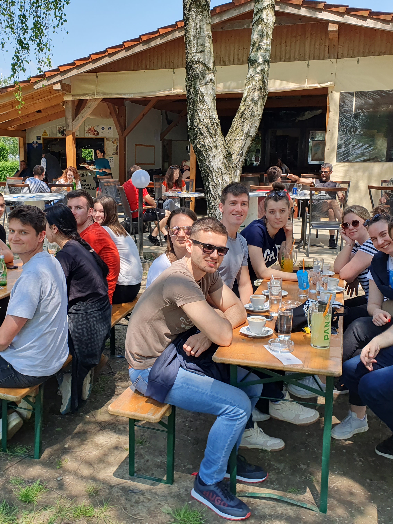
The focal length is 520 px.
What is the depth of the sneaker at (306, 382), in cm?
306.3
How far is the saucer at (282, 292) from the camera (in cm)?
321.0
